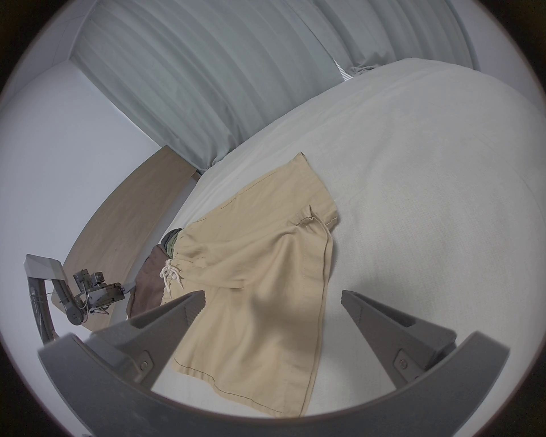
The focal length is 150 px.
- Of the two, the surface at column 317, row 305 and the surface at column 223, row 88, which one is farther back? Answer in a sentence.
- Measured from the camera, the farther of the surface at column 317, row 305 and the surface at column 223, row 88 is the surface at column 223, row 88.
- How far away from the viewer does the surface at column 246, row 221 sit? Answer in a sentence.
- Along the camera's viewing axis, the surface at column 246, row 221 is 27.8 cm out.
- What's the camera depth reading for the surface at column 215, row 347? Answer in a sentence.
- The surface at column 215, row 347 lies at roughly 14.8 cm from the camera.
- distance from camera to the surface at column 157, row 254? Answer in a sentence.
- The scene depth at the surface at column 157, row 254 is 49.1 cm.
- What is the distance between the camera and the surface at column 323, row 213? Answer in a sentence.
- From where the picture was taken, the surface at column 323, row 213 is about 15.5 cm away.
